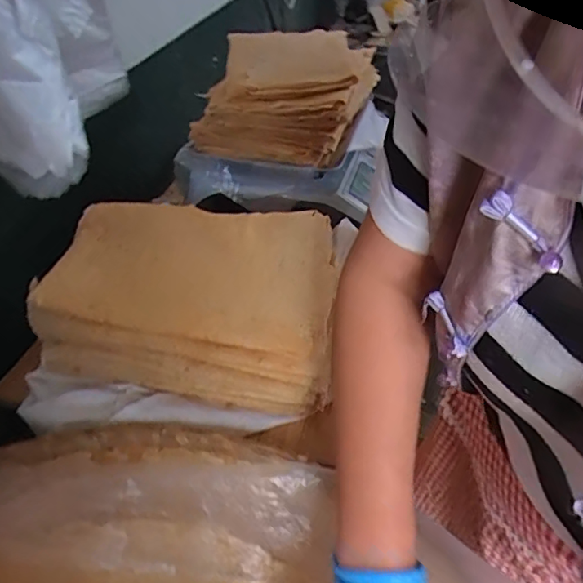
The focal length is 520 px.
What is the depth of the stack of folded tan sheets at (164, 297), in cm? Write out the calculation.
Opposite edges: (27, 308), (332, 308)
Real span: about 34.1 cm
Apparent span = 332 - 27 = 305 px
Distance from the camera = focal length * real span / apparent span = 520 * 34.1 / 305 = 58.1 cm
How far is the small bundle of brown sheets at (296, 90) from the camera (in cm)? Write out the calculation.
Opposite edges: (206, 95), (370, 95)
Real span: about 25.0 cm
Apparent span = 370 - 206 = 164 px
Distance from the camera = focal length * real span / apparent span = 520 * 25.0 / 164 = 79.3 cm
